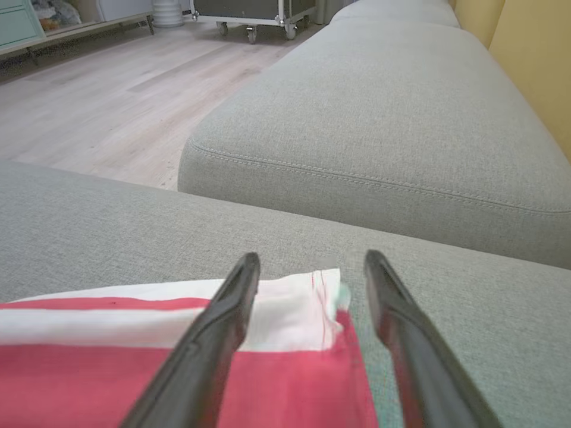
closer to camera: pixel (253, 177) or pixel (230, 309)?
pixel (230, 309)
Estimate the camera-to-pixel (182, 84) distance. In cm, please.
164.5
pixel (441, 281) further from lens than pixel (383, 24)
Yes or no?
No
